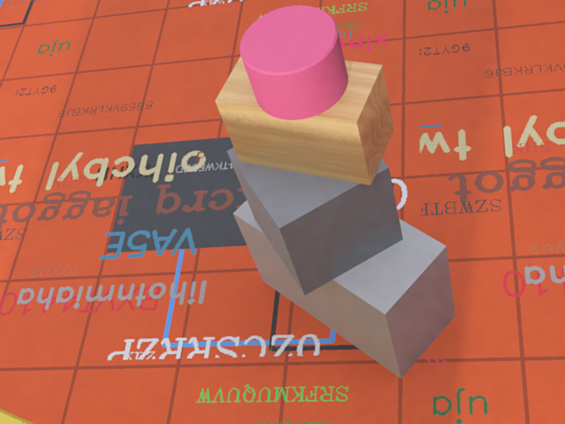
Please identify which of pixel (351,231) and the cylinder at (294,62) is nearest the camera.
Answer:
cylinder at (294,62)
Determine whether the block at (320,219) is located at a distance greater than 43 cm from the camera. (yes/no)
Answer:
no
For this image, is pixel (472,271) less than 20 cm away from the camera? (yes/no)
Answer:
no
Say how much deeper pixel (435,388) sits than pixel (266,71). (in centimetres) Roughly is fine.
Answer:
9
What's the depth of pixel (344,71) in this frame? (in centimetres) Roughly is fine.
Answer:
29
